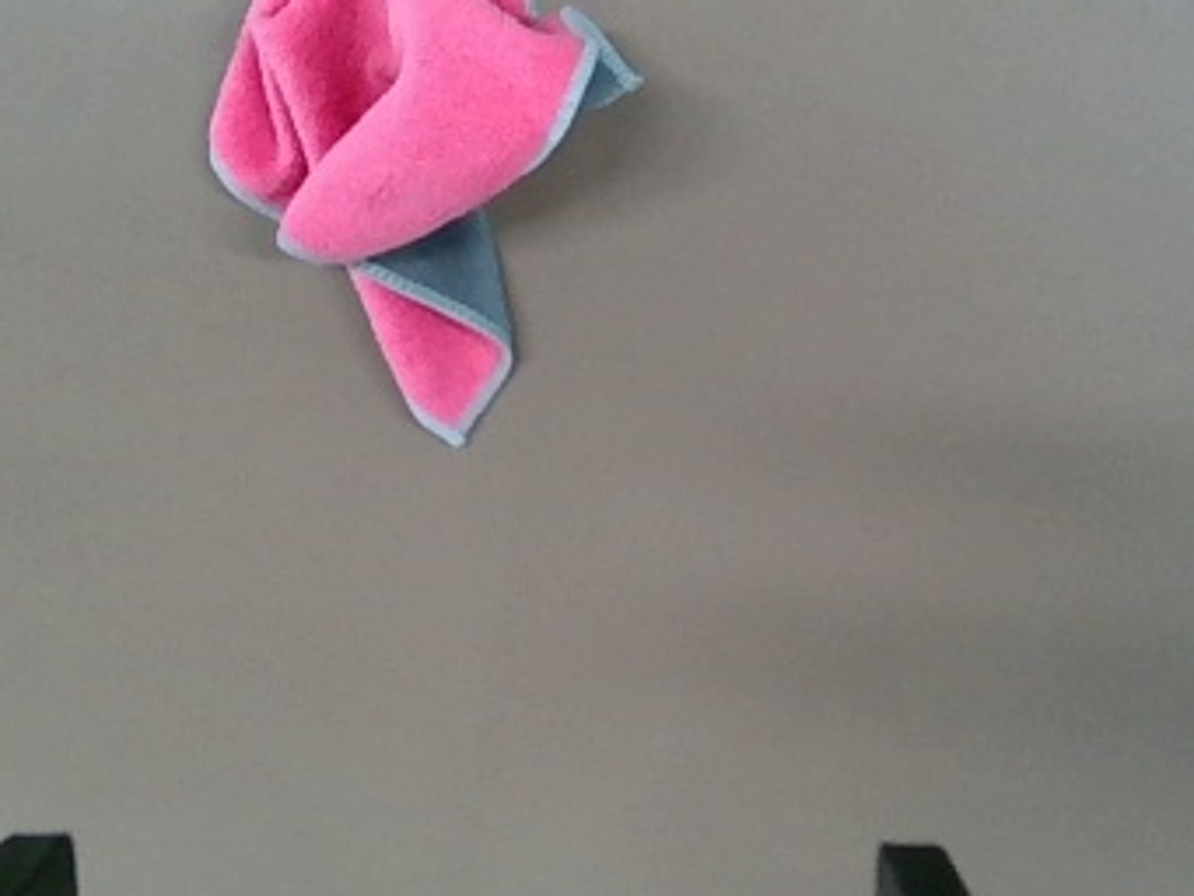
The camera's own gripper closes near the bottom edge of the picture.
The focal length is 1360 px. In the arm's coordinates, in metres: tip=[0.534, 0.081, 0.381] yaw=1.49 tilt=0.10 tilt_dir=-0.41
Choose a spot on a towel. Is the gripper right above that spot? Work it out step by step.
Towel: at (397, 85)
Where the gripper would land: (573, 331)
Offset right in the picture: about -0.055 m
Offset up in the picture: about 0.095 m
Picture right, in the arm's axes = (cos(yaw), sin(yaw)) = (cos(1.49), sin(1.49)) = (0.081, 0.997)
Picture up, in the arm's axes = (-sin(yaw), cos(yaw)) = (-0.997, 0.081)
Move = offset right * picture right + offset up * picture up = -0.055 * (0.081, 0.997) + 0.095 * (-0.997, 0.081) = (-0.099, -0.047) m
Target = tip + move = (0.534, 0.081) + (-0.099, -0.047) = (0.435, 0.034) m
Distance to move = sqrt((-0.099)^2 + (-0.047)^2) = 0.110 m
Lined up (within 0.02 m)? 0.110 >= 0.02, so no
